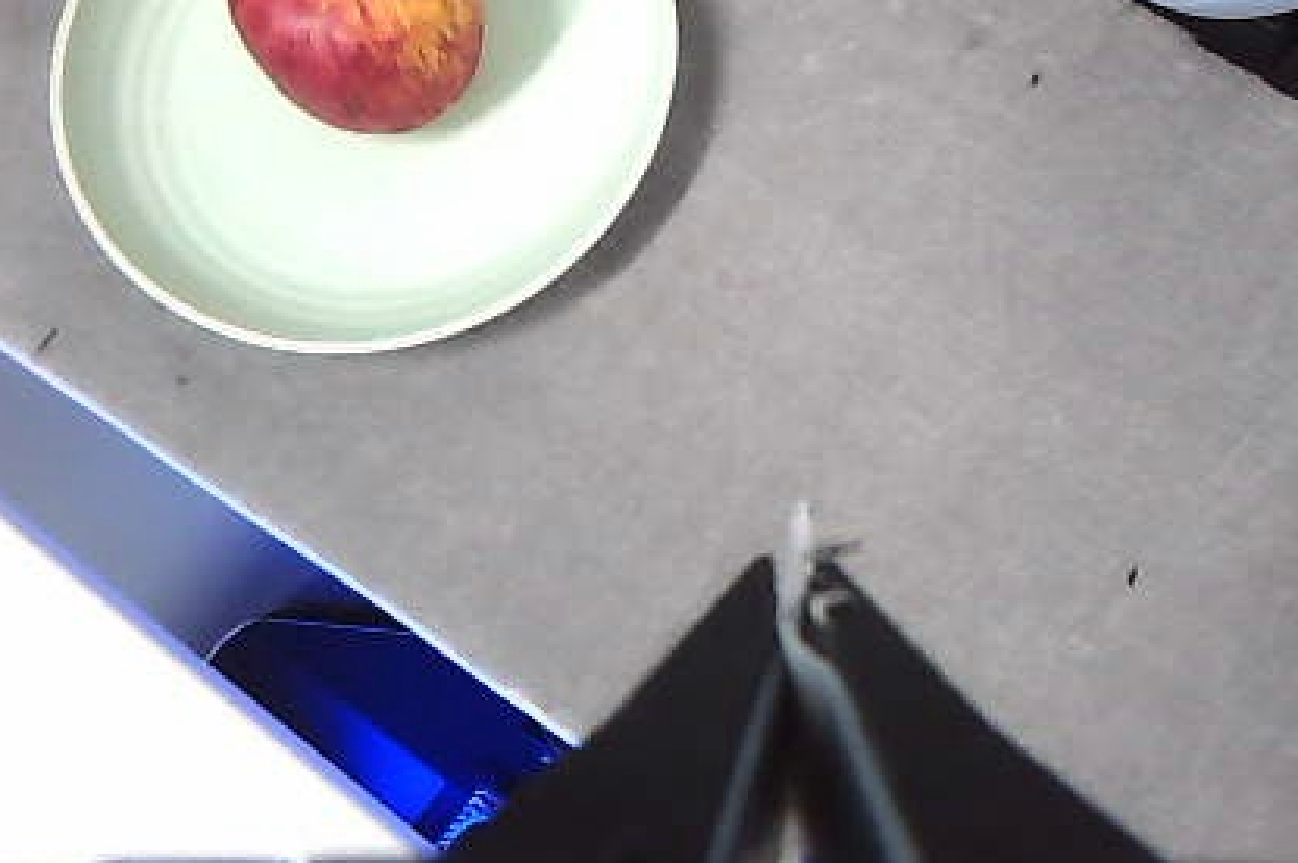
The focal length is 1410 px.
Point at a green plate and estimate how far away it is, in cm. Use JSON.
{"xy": [295, 232], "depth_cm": 45.4}
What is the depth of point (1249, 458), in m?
0.432
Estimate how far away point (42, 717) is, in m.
0.414
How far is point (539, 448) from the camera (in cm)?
43.9
